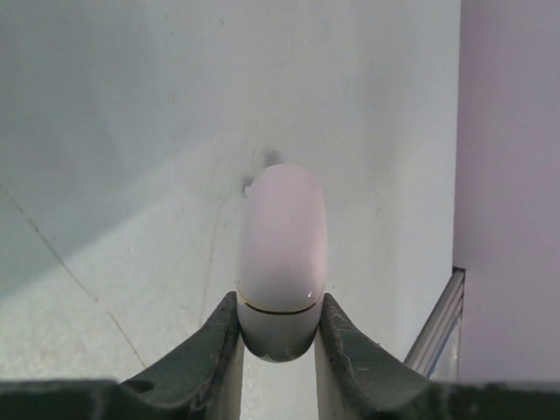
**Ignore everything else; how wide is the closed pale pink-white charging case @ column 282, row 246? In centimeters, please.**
It's about 2.2cm across.

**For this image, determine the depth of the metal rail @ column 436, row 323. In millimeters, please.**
579mm.

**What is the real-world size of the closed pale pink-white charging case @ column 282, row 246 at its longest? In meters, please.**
That's around 0.053m.

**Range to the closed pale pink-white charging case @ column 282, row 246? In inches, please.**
It's roughly 4.2in from the lens.

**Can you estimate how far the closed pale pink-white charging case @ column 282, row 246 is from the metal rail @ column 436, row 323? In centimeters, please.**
My estimate is 52.2cm.

